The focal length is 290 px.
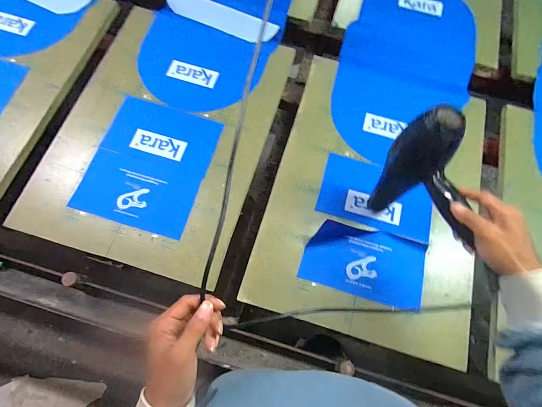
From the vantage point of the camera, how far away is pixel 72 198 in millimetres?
606

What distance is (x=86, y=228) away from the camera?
1.906ft

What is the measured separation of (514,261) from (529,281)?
0.026 metres

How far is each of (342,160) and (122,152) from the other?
1.638 ft

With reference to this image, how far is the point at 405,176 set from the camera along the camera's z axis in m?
0.478

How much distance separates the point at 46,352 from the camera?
1.219 metres

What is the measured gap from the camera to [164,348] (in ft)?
0.971

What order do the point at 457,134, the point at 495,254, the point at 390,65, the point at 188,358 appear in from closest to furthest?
1. the point at 188,358
2. the point at 495,254
3. the point at 457,134
4. the point at 390,65

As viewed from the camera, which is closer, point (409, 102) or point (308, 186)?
point (308, 186)

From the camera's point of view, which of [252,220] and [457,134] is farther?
[252,220]

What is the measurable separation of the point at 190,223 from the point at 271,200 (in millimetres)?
179

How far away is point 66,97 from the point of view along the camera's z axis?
703 millimetres

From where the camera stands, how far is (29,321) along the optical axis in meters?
1.242

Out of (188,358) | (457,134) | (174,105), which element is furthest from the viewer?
(174,105)

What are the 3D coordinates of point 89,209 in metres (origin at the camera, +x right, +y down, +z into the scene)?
(-0.378, 0.013, 0.600)

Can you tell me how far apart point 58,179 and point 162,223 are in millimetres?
248

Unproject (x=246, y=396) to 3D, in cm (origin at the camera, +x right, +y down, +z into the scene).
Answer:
(-3.0, 23.7, 34.0)

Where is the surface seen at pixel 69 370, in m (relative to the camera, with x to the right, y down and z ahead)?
(-0.888, 0.737, 1.220)

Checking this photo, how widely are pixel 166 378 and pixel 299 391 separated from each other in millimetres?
157

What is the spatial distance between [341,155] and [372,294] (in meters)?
0.311

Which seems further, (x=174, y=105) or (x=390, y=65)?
(x=390, y=65)

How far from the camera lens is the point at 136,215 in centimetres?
60.4

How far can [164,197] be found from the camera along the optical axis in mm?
625
